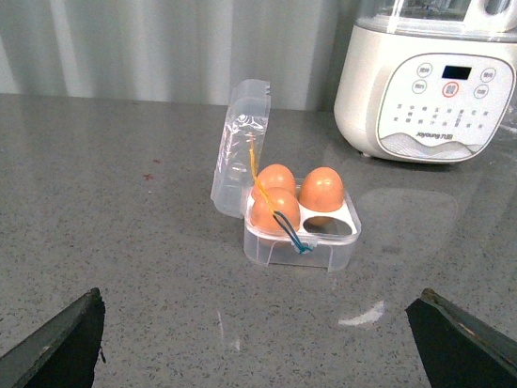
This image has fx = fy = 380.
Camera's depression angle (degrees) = 27
